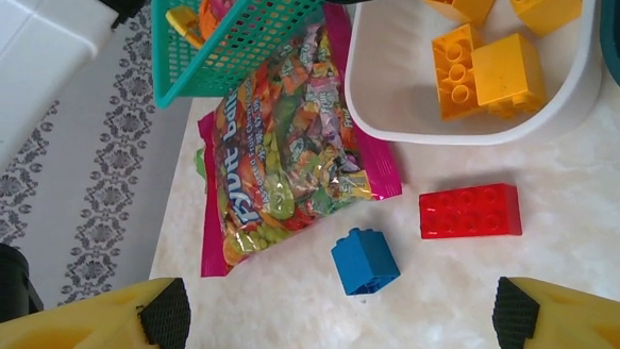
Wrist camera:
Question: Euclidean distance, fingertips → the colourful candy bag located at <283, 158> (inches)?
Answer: 11.4 in

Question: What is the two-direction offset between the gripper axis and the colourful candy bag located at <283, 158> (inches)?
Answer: 2.0 in left / 4.2 in down

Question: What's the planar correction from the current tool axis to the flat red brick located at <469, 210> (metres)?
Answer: 0.083 m right / 0.085 m down

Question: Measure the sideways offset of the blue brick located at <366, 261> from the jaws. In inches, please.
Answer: 0.7 in right

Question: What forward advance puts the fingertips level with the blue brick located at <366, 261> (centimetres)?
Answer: 16.8 cm

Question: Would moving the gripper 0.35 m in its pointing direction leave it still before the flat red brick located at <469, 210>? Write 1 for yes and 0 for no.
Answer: 0

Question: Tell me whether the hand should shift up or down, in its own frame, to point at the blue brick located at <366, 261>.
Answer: down

